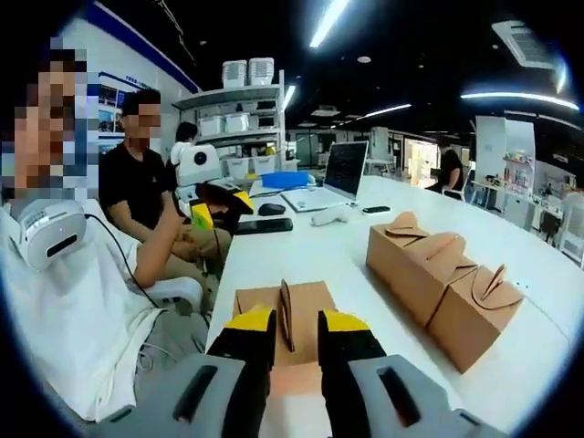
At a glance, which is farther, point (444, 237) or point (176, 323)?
point (176, 323)

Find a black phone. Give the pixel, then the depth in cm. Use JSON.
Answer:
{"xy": [264, 224], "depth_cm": 57.0}

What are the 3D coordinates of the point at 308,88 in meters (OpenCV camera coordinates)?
(0.299, -3.172, 3.824)

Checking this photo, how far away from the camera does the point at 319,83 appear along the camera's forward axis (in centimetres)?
350.7

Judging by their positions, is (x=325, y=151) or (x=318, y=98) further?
(x=325, y=151)

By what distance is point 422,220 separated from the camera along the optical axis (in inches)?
22.08

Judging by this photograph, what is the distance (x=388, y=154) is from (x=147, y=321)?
5861 millimetres

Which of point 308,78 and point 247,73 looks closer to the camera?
point 247,73

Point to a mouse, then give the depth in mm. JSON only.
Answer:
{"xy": [273, 209], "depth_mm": 682}

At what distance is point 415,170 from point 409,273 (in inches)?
210.44

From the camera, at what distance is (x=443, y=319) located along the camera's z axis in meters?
0.157

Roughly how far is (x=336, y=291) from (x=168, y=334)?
0.324 m

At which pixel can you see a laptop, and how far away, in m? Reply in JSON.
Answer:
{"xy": [335, 176], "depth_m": 0.913}

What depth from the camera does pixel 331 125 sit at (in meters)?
5.375

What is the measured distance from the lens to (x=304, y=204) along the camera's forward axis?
29.40 inches

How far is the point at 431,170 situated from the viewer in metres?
4.023

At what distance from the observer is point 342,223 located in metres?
0.580

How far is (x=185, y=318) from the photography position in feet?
1.108

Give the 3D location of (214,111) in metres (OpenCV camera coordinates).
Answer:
(-1.622, -2.171, 3.126)

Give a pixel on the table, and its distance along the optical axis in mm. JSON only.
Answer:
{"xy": [302, 255], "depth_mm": 411}

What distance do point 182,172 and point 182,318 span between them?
31.4 cm
